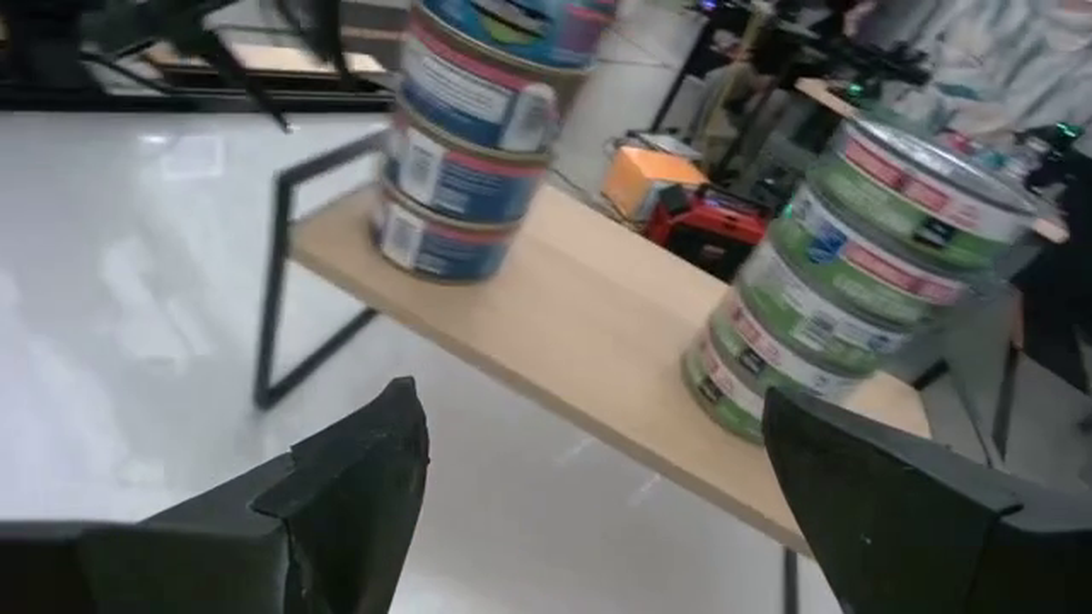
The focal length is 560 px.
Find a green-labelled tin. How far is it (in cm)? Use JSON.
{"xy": [850, 263], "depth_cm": 23.7}
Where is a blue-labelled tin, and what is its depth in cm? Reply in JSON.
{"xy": [475, 186], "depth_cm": 25.7}
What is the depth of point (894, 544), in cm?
7.2
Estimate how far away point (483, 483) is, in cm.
39.5
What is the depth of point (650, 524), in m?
0.424
